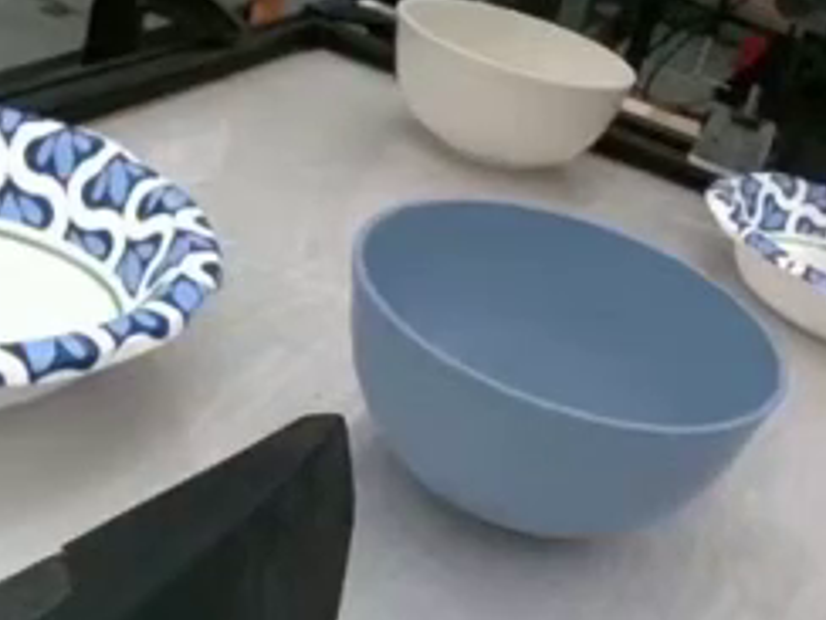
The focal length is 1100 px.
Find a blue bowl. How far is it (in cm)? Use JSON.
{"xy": [563, 367], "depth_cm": 43.7}
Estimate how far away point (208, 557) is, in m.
0.075
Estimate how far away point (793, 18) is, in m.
0.564
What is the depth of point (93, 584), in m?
0.070
